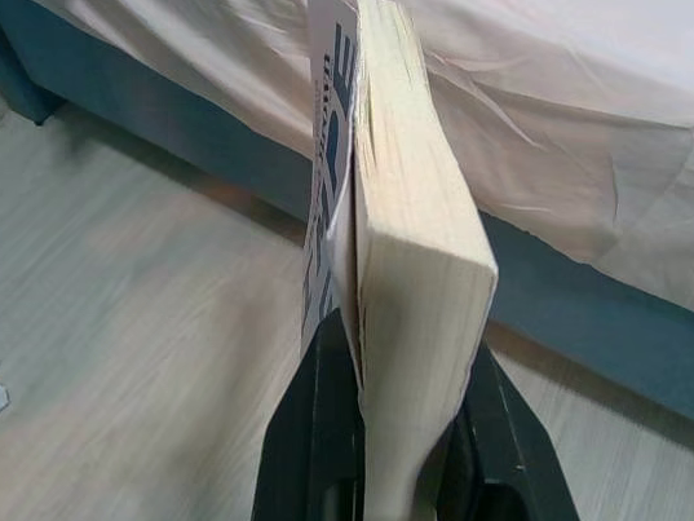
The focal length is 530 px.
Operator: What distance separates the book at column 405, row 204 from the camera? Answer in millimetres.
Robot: ~70 millimetres
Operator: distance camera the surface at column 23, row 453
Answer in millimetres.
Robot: ~651 millimetres
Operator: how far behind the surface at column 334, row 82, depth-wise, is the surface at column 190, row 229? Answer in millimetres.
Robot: ~687 millimetres
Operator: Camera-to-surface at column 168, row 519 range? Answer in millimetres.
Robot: ~620 millimetres
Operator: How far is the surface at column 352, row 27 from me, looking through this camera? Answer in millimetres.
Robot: ~116 millimetres
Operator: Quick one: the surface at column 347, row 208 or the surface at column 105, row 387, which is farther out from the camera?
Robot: the surface at column 105, row 387
